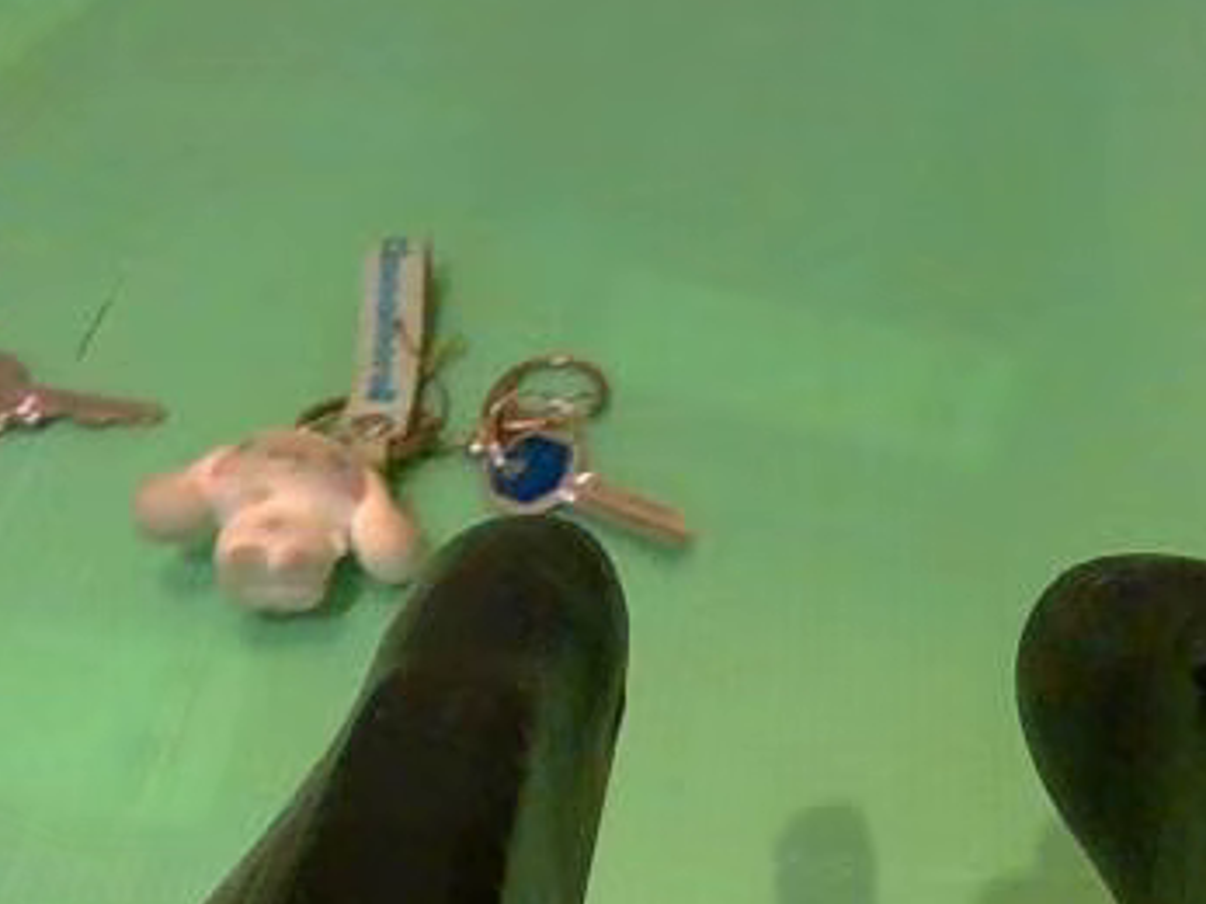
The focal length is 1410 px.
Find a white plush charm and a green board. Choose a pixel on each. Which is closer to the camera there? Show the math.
White plush charm: at (290, 502), depth ~ 24.9 cm
Green board: at (905, 172), depth ~ 33.5 cm
Comparison: 24.9 < 33.5
Answer: white plush charm
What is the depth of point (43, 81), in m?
0.402
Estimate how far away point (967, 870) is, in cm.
21.3
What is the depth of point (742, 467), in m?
0.271
